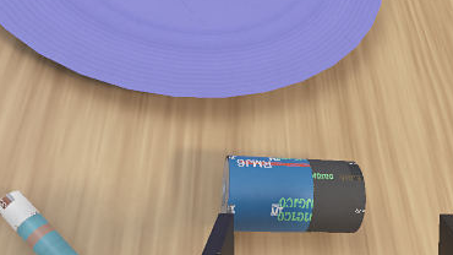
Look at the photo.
in-plane offset from the gripper axis to the battery at [42, 237] - 11.4 cm to the left and 1.6 cm down
fingertip aim correction toward the plate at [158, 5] - 9.7 cm to the left and 7.9 cm up
end effector tip to the battery at [293, 194] distance - 4.7 cm
